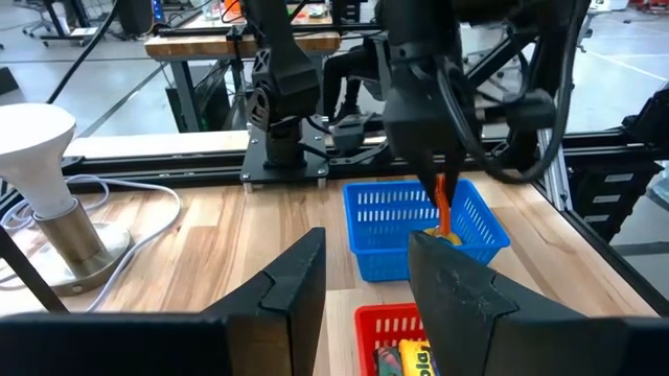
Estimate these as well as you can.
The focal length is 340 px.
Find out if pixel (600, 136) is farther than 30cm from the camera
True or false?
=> True
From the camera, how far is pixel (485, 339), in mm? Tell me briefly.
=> Pixel (485, 339) sits 61mm from the camera.
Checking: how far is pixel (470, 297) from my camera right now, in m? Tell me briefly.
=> Pixel (470, 297) lies at roughly 0.066m from the camera.
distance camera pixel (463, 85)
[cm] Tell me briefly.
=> Pixel (463, 85) sits 24.6cm from the camera.
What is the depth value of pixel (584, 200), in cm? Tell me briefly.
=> In camera coordinates, pixel (584, 200) has a depth of 57.0cm.
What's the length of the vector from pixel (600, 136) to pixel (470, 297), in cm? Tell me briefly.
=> The vector from pixel (600, 136) to pixel (470, 297) has a length of 67.6cm.
